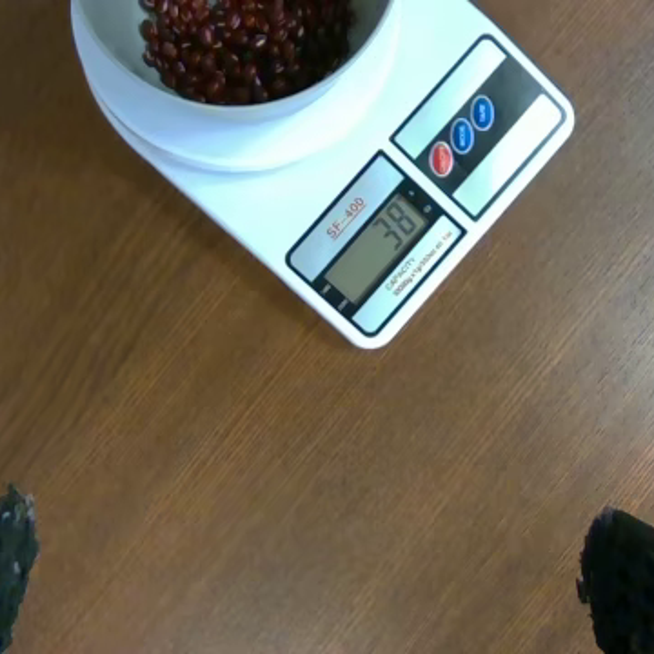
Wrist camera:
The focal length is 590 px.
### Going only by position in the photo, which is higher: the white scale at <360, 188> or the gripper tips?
The white scale at <360, 188>.

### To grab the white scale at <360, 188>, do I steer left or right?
Right.

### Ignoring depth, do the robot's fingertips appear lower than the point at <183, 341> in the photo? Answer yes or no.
Yes.

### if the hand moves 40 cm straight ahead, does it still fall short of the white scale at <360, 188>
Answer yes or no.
No.

